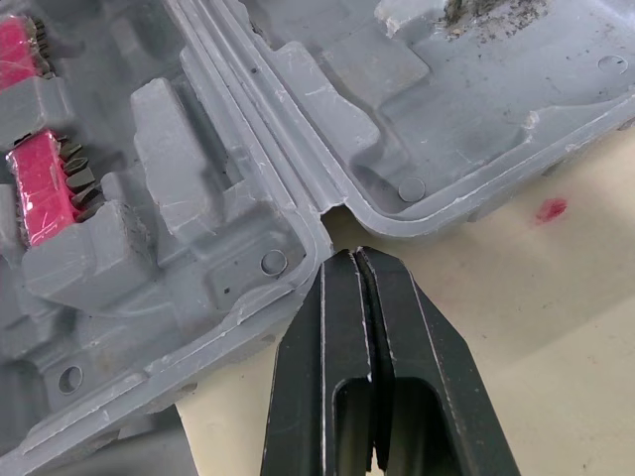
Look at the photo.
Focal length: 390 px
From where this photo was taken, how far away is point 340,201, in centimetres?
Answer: Point 340,201 has a depth from the camera of 9.9 centimetres.
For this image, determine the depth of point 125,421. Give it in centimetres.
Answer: In camera coordinates, point 125,421 has a depth of 9.3 centimetres.
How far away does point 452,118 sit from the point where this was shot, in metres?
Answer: Point 452,118 has a depth from the camera of 0.116 metres.
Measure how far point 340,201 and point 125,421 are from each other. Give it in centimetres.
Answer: Straight-line distance, point 340,201 to point 125,421: 7.4 centimetres.
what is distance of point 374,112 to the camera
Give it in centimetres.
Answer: The z-distance from the camera to point 374,112 is 12.1 centimetres.
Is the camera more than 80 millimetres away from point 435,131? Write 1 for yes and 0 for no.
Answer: 1
